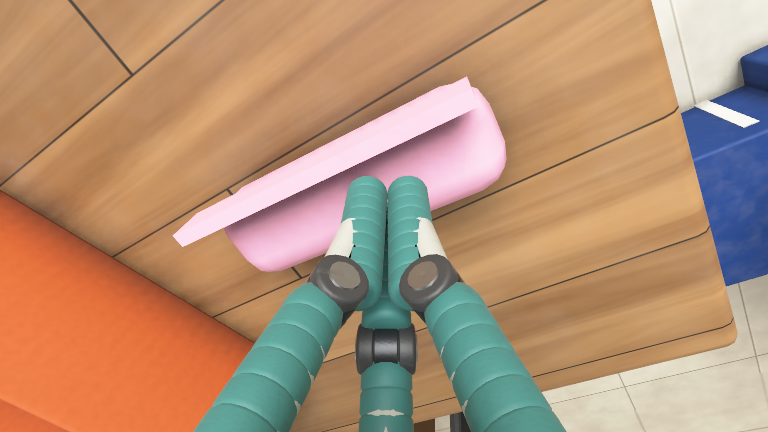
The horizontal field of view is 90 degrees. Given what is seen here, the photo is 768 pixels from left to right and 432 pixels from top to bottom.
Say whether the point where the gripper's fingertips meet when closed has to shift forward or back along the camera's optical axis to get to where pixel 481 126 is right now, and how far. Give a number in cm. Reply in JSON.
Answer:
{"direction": "forward", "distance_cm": 6.1}

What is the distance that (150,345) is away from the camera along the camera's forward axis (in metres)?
0.296

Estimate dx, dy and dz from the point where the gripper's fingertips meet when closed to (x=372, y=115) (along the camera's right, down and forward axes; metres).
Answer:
(-0.008, -0.063, 0.110)

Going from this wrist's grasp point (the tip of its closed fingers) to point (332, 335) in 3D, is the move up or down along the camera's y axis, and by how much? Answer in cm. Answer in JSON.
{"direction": "down", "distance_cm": 2.5}

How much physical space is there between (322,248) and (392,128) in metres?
0.100

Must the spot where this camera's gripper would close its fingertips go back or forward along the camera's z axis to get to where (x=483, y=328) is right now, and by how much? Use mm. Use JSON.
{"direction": "back", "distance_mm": 56}

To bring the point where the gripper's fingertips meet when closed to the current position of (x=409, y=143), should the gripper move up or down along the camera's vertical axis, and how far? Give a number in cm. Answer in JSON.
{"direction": "up", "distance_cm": 3.7}

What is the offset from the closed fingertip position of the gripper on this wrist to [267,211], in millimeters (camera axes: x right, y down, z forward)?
(-69, -3, 96)

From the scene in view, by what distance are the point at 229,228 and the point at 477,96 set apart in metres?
0.163

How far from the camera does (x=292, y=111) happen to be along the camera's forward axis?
244mm

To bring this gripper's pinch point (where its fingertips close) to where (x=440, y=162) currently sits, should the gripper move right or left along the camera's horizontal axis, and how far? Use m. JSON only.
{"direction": "right", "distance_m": 0.028}

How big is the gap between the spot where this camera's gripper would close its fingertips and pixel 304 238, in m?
0.112

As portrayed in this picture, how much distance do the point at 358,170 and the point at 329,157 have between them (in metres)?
0.031

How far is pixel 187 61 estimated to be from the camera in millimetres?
236

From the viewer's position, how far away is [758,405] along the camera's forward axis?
143.1cm

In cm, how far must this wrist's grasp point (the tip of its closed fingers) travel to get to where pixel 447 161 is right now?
7.8

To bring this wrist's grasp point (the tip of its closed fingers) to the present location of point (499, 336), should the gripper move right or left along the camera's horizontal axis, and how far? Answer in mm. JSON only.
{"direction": "right", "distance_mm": 21}

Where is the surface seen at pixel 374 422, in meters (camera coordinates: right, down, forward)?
(-0.002, 0.050, 0.094)

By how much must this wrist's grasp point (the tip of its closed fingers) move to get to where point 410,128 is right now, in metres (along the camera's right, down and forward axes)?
(0.010, -0.038, 0.035)

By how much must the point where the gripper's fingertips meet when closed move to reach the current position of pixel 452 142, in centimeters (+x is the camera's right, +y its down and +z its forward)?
(3.3, -3.7, 6.1)
